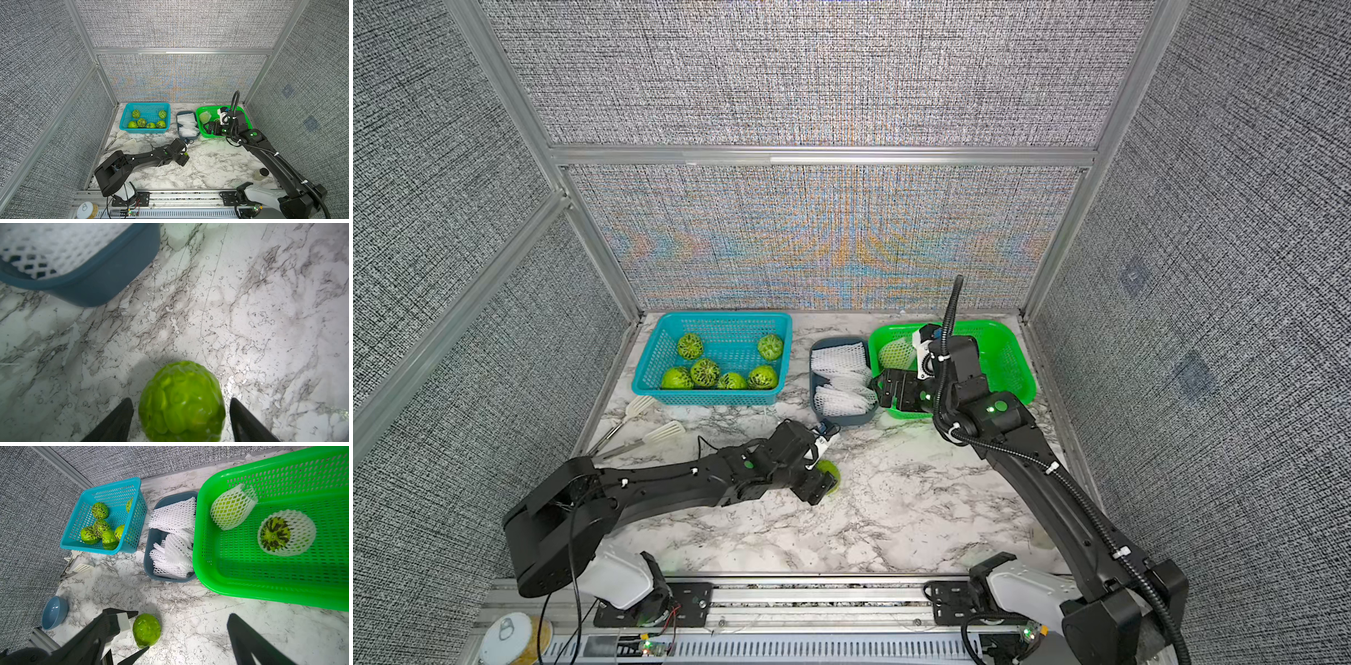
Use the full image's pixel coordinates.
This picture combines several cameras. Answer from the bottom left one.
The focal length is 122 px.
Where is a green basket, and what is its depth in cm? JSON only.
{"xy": [264, 590], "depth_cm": 20.1}
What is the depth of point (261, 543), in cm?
26.6
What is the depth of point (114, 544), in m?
0.46
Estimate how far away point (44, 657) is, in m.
0.17
